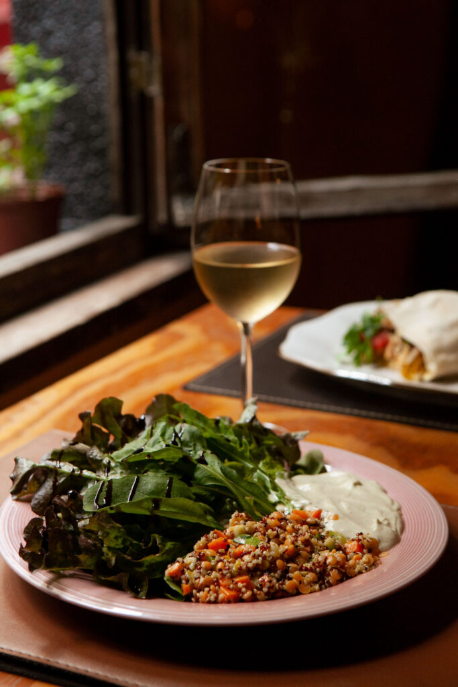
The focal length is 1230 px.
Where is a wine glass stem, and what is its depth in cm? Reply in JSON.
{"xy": [246, 361], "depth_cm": 95.9}
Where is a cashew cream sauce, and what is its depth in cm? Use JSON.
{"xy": [348, 504], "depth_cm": 75.5}
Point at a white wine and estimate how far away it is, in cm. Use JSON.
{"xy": [247, 276], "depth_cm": 93.8}
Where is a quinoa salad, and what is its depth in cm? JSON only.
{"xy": [270, 559], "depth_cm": 68.5}
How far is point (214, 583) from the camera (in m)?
0.682
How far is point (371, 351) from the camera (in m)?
1.062
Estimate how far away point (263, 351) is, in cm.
114.1
